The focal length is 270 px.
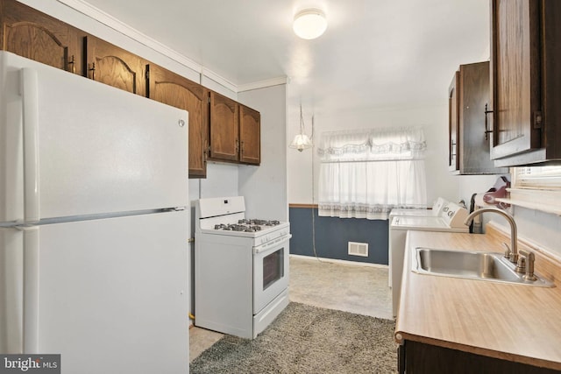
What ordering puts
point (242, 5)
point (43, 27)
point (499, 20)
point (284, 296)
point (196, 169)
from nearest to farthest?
point (499, 20) < point (43, 27) < point (242, 5) < point (196, 169) < point (284, 296)

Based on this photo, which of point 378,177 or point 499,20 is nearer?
point 499,20

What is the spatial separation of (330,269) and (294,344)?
2.01 meters

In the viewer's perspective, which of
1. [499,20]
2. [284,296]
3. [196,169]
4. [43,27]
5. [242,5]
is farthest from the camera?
[284,296]

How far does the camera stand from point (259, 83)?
3000 mm

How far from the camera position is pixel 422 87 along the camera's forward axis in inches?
125

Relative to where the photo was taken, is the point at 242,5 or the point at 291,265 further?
the point at 291,265

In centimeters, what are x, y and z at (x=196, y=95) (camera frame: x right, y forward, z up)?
(-68, 218, 75)

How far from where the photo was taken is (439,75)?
284 centimetres

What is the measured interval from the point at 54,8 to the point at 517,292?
9.02 ft

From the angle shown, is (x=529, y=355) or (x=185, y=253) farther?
(x=185, y=253)

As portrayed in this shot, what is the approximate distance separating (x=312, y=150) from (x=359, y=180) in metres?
0.96

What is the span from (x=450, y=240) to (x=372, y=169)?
7.23ft

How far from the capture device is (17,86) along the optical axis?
0.82 metres

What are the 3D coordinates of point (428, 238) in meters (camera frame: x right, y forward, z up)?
(1.15, 2.08, -0.40)

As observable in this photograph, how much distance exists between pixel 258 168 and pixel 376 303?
1.95m

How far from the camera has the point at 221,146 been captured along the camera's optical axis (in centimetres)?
243

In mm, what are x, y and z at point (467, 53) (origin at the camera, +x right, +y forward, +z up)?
(1653, 2355, 1177)

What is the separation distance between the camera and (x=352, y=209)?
4.22 meters

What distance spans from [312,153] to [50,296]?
4038 millimetres

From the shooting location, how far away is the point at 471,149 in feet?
5.52

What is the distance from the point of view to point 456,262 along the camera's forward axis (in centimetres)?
171

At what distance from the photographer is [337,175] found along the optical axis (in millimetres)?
4312
